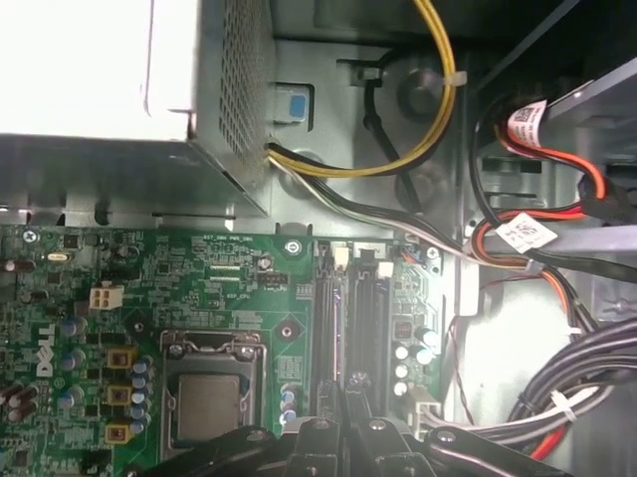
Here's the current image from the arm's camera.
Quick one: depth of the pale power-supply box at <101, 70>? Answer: around 6.2 centimetres
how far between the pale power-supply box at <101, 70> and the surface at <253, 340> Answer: around 15.9 centimetres
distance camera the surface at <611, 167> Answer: around 21.6 centimetres
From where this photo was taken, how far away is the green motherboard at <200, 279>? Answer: around 20.1 centimetres
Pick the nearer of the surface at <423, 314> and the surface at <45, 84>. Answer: the surface at <45, 84>
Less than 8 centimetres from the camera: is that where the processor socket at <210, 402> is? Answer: no
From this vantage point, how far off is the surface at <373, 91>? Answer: around 21.8 centimetres
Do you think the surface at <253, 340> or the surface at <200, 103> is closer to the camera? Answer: the surface at <200, 103>
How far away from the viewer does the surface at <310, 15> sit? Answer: around 19.4 centimetres
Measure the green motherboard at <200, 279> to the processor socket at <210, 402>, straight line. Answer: around 6.1 centimetres
